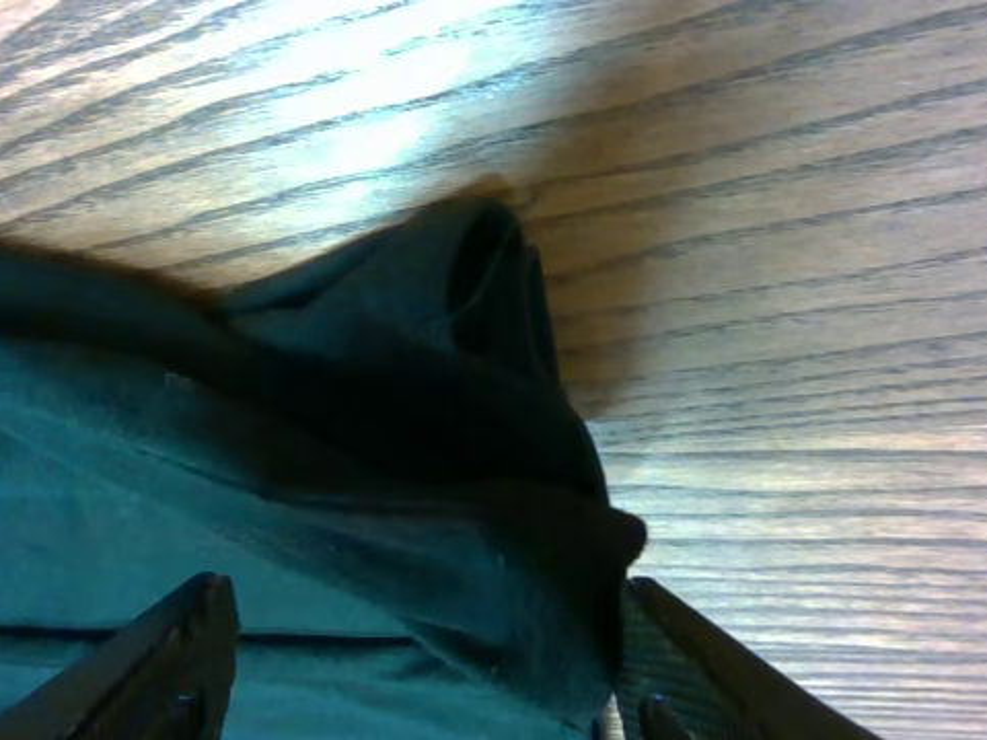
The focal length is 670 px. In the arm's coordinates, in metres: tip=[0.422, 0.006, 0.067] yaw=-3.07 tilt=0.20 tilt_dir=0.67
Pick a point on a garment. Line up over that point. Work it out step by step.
Garment: pixel (62, 434)
Where the gripper would land: (464, 398)
Offset right in the image ≈ -0.104 m
Offset up in the image ≈ -0.026 m
Image right, in the arm's axes = (cos(yaw), sin(yaw)) = (cos(-3.07), sin(-3.07)) = (-0.997, -0.072)
Image up, in the arm's axes = (-sin(yaw), cos(yaw)) = (0.072, -0.997)
Move = offset right · image right + offset up · image up = -0.104 · (-0.997, -0.072) + (-0.026) · (0.072, -0.997) = (0.102, 0.033) m
Goal = tip + move = (0.422, 0.006) + (0.102, 0.033) = (0.524, 0.039) m
Length of the move = √(0.102² + 0.033²) = 0.107 m
Lined up to begin with (within 0.02 m)? 0.107 ≥ 0.02, so no
